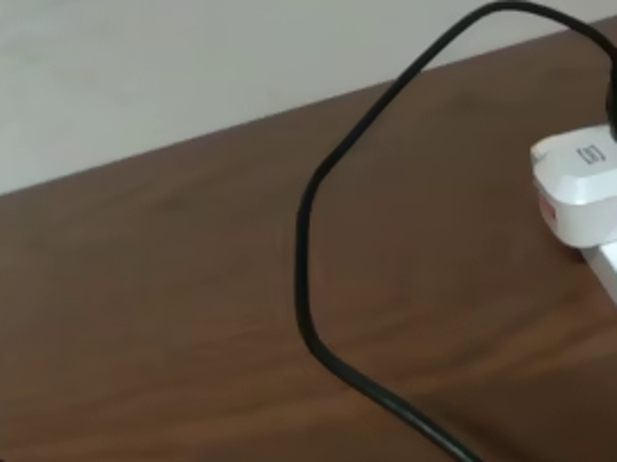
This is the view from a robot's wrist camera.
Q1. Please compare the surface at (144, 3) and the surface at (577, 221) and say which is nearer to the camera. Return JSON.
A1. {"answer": "surface at (577, 221)"}

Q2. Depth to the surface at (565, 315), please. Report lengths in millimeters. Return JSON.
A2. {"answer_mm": 323}

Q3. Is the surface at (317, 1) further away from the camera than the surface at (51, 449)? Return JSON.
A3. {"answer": true}

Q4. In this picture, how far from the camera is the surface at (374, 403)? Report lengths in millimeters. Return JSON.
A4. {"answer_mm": 317}

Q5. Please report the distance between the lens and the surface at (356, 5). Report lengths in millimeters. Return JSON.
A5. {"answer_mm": 566}

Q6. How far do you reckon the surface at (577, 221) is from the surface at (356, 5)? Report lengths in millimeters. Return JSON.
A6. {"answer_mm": 309}

